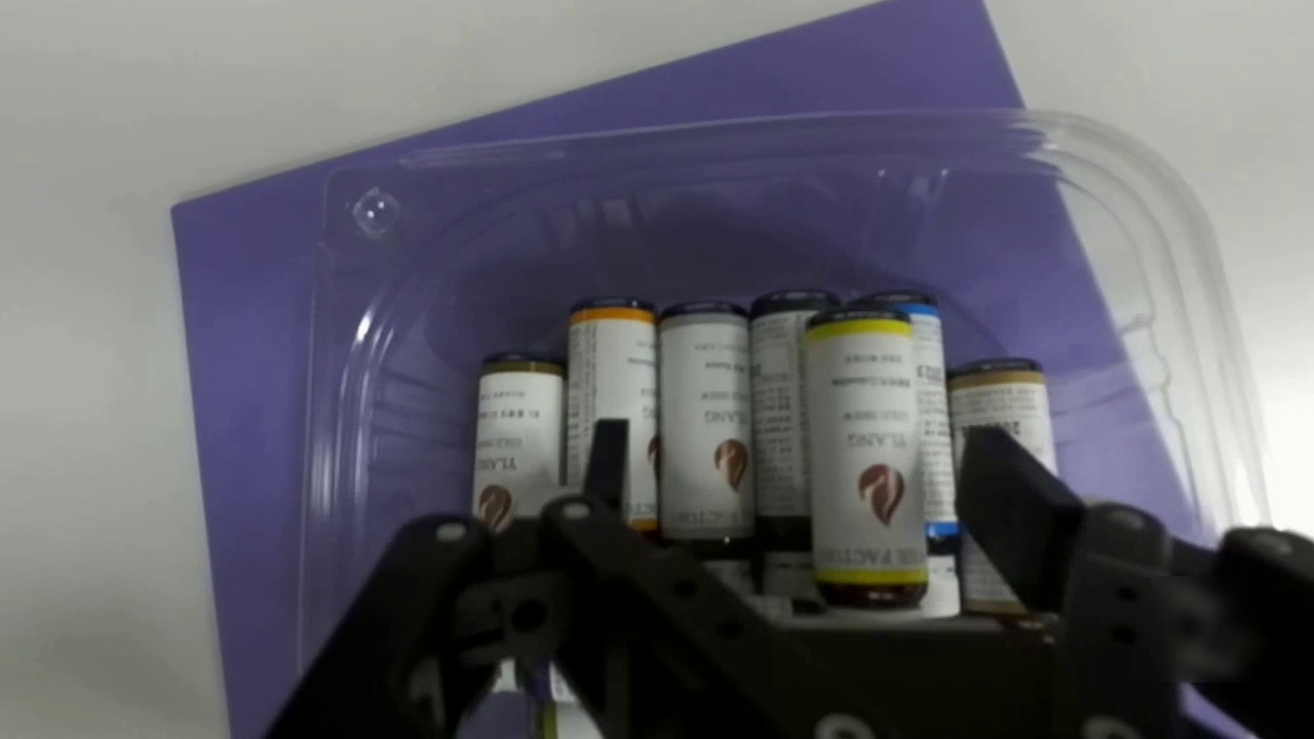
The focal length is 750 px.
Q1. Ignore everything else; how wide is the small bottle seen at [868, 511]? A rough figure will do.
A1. 0.02m

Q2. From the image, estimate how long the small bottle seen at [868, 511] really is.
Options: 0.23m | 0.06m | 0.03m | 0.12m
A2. 0.06m

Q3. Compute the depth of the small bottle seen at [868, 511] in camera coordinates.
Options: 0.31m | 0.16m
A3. 0.16m

